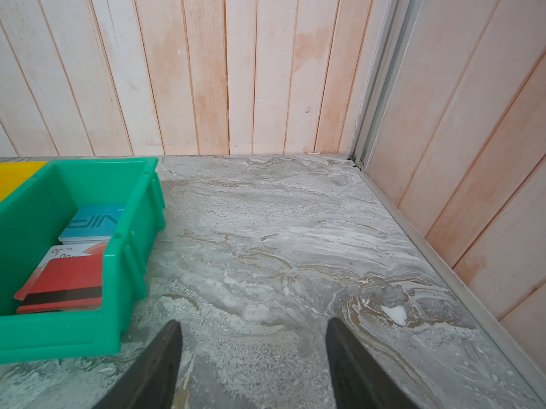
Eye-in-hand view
Depth to the spot at pixel (x=62, y=85), please.
Options: 37.1 centimetres | 62.5 centimetres
37.1 centimetres
What's the camera depth reading for the spot at pixel (x=107, y=271)?
Options: 7.0 centimetres | 15.1 centimetres
15.1 centimetres
Identify whichever of the spot at pixel (x=351, y=235) and the spot at pixel (x=334, y=171) lies farther from the camera.
Options: the spot at pixel (x=334, y=171) | the spot at pixel (x=351, y=235)
the spot at pixel (x=334, y=171)
Depth to the spot at pixel (x=224, y=185), please.
Options: 77.5 centimetres | 17.3 centimetres | 8.1 centimetres | 36.6 centimetres
36.6 centimetres
Can you tell how far the spot at pixel (x=406, y=171) is from the camera?
Options: 79.2 centimetres | 152.4 centimetres | 41.2 centimetres
41.2 centimetres
What's the distance between the spot at pixel (x=351, y=235) and the spot at pixel (x=107, y=271)?
Options: 26.3 centimetres | 265.9 centimetres | 123.0 centimetres | 56.9 centimetres
26.3 centimetres
Work out how far the spot at pixel (x=62, y=85) is from the spot at pixel (x=224, y=185).
Options: 13.7 centimetres | 21.5 centimetres | 33.9 centimetres
33.9 centimetres
